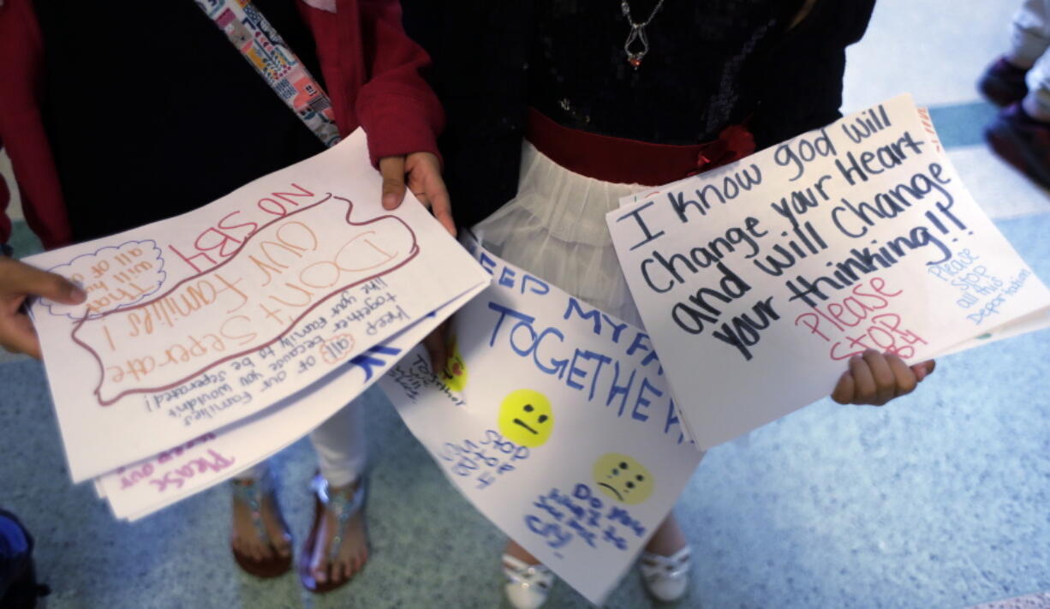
nearer to lens (the red fabric belt at (633, 153) / the blue glitter sandal at (343, 516))	The red fabric belt
